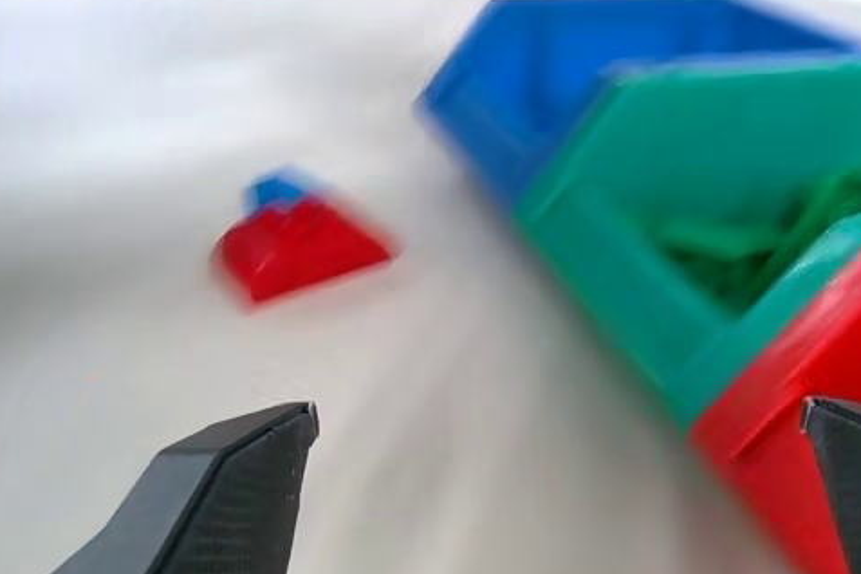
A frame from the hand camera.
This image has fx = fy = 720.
Input: How about the red brick seen at [300, 246], does it exceed 2 cm across? (Y/N)
Output: Y.
Input: how long is the thing, the red brick seen at [300, 246]
I need it in cm. A rough figure will do.
Output: Along its longest axis, the red brick seen at [300, 246] measures 6 cm.
